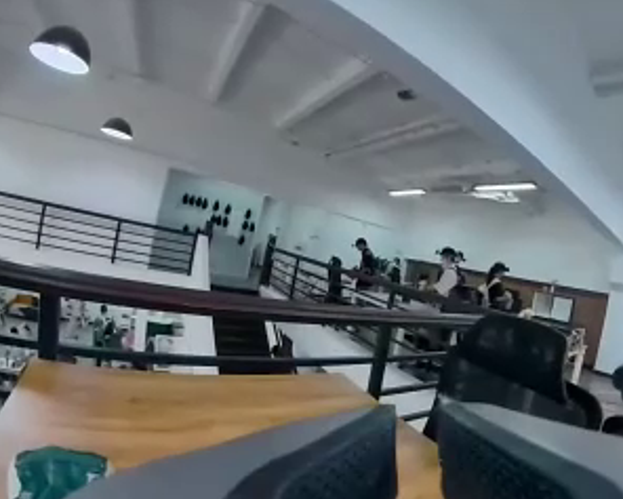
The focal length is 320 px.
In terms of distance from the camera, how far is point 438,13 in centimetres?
132.0

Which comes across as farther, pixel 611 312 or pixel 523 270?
pixel 523 270

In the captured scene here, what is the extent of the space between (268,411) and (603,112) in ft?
13.369

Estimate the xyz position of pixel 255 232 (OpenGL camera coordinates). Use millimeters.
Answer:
(-1123, 336, -6586)

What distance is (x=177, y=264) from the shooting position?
597.3 cm

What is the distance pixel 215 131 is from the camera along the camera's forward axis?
581.6cm

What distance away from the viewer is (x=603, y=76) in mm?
1979

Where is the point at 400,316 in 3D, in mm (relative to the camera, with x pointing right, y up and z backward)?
(410, -322, -1430)

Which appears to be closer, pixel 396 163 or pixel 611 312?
pixel 611 312

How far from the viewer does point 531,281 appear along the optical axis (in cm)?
452.9

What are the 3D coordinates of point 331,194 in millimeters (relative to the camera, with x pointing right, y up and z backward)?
(381, 1113, -6450)

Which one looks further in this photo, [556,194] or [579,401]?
[556,194]

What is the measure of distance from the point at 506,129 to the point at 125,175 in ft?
19.589

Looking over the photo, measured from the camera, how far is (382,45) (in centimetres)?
124.5

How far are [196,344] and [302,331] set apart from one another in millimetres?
1482

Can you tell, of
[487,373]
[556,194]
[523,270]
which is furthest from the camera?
[523,270]

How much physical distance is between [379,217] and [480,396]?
19.177ft

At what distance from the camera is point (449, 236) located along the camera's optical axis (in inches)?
226.28

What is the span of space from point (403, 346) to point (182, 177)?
5.033m

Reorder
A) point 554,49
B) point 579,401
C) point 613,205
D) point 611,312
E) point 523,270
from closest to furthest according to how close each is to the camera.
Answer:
point 579,401 → point 554,49 → point 613,205 → point 611,312 → point 523,270

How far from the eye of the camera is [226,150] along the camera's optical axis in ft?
19.426

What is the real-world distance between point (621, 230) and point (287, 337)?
531.6cm

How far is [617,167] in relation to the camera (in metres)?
2.732
